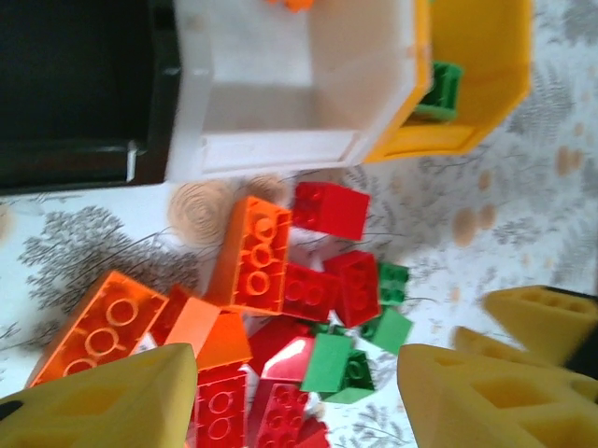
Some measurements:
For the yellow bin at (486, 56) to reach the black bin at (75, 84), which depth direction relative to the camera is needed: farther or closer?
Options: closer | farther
closer
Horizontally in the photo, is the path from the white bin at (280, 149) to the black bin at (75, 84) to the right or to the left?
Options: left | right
left
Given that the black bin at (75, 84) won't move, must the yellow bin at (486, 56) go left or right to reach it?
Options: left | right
left
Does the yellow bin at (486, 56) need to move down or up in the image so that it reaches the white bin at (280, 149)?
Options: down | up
down
